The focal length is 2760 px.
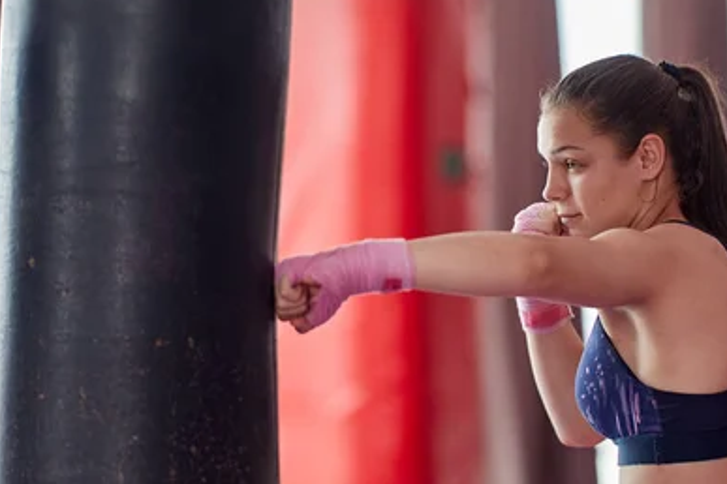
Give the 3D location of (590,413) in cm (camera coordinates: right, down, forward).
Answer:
(29, 22, 348)

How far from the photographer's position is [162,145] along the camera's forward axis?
3.01 metres

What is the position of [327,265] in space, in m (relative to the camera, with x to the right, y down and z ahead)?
(-0.04, 0.03, 3.13)

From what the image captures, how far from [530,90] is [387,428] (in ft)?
4.28

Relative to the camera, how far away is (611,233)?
3269 millimetres

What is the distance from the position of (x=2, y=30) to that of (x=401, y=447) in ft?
13.3

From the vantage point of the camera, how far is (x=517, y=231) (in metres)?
3.40

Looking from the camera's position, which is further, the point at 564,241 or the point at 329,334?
the point at 329,334

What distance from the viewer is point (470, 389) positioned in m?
7.56

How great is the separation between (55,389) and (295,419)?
4.10 meters

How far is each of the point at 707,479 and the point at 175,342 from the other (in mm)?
753

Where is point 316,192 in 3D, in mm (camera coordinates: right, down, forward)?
(-121, -128, 7098)

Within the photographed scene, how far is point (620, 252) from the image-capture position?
127 inches

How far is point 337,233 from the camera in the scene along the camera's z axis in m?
7.07

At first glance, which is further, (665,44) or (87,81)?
(665,44)

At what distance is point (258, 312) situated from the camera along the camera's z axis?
10.2ft

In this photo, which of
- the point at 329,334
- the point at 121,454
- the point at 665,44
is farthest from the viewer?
the point at 665,44

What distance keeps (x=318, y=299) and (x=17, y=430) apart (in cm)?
38

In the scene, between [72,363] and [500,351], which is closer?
[72,363]

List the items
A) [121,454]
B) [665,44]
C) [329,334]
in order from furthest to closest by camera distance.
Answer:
[665,44] → [329,334] → [121,454]

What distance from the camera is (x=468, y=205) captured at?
24.3ft

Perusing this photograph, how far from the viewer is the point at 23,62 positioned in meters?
3.09

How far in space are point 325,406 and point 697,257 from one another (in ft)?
12.5
